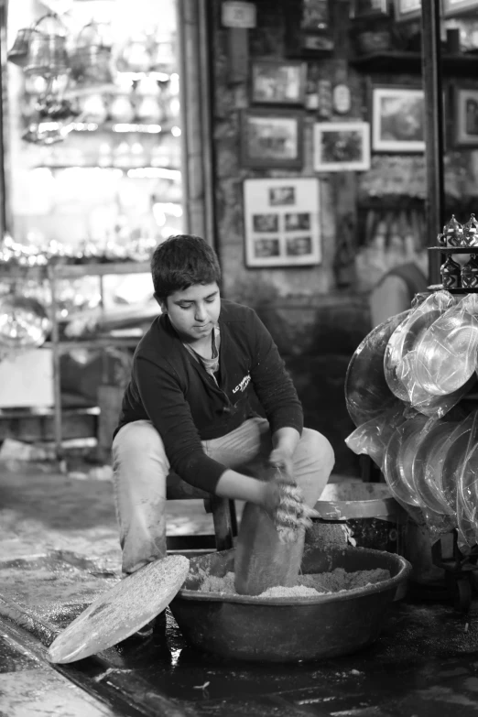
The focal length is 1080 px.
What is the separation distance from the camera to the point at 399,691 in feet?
9.05

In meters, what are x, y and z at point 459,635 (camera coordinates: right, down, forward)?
(0.66, 0.83, 3.24)

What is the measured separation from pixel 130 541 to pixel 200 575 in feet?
0.84

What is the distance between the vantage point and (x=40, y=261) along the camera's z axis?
7.40 meters

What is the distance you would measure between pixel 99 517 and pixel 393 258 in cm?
316

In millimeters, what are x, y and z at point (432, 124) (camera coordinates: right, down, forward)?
(954, -1150, 5344)

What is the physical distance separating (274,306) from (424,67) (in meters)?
2.39

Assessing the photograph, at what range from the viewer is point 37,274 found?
739 centimetres

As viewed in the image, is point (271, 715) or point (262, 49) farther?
point (262, 49)

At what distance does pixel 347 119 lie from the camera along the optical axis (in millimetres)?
7281

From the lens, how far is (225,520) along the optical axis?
3.58 meters

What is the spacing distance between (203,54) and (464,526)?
4654mm

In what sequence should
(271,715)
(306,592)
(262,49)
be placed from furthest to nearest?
(262,49), (306,592), (271,715)

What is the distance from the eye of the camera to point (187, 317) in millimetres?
3365

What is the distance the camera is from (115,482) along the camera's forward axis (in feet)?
11.4

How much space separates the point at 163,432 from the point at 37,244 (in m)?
4.92

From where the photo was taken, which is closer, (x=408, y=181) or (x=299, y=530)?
(x=299, y=530)

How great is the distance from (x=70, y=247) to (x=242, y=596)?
5.20m

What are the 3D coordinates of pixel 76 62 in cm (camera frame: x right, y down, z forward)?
(-118, -214, 785)

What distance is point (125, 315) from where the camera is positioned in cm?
791

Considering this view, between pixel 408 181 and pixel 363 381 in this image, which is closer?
pixel 363 381

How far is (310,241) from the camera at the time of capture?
7340 millimetres

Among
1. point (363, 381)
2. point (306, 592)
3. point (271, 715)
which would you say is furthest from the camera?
point (363, 381)
